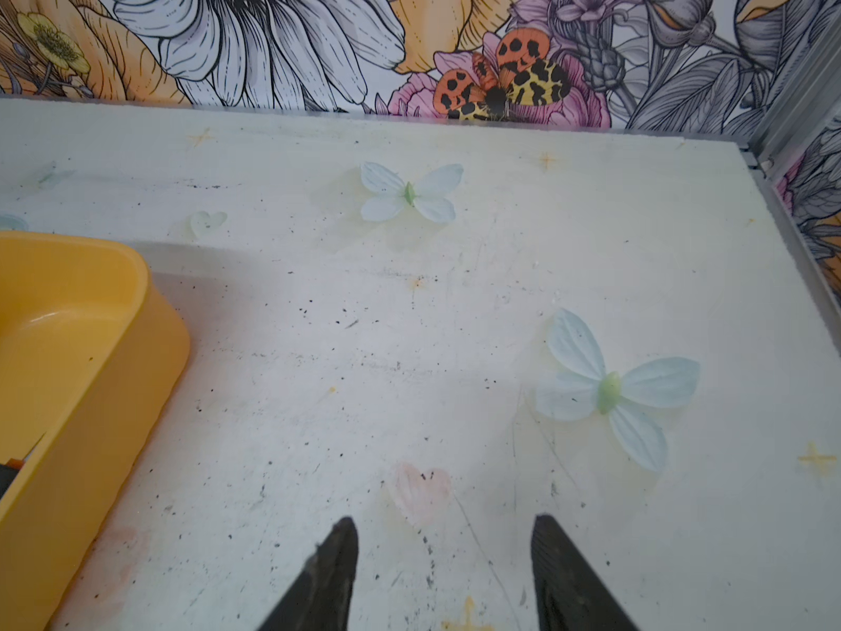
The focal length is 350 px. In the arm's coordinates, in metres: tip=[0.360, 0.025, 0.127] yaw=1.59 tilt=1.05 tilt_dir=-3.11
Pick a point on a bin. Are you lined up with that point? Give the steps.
Bin: pixel (88, 382)
Where the gripper would land if lowered vertically: (453, 551)
Offset right in the image ≈ -0.178 m
Offset up in the image ≈ 0.061 m
Image right, in the arm's axes = (cos(yaw), sin(yaw)) = (cos(1.59), sin(1.59)) = (-0.019, 1.000)
Image up, in the arm's axes = (-sin(yaw), cos(yaw)) = (-1.000, -0.019)
Move = offset right × image right + offset up × image up = -0.178 × (-0.019, 1.000) + 0.061 × (-1.000, -0.019) = (-0.058, -0.179) m
Goal = tip + move = (0.360, 0.025) + (-0.058, -0.179) = (0.302, -0.154) m
Length of the move = √((-0.058)² + (-0.179)²) = 0.188 m
Lined up (within 0.02 m)? 0.188 ≥ 0.02, so no
